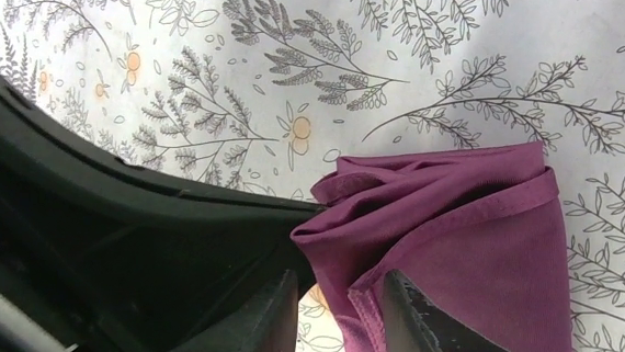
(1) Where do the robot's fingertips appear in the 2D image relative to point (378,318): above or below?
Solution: Above
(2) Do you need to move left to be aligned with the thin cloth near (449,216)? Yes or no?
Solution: No
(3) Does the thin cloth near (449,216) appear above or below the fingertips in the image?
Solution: Above
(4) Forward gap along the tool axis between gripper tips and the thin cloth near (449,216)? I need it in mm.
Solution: 14 millimeters
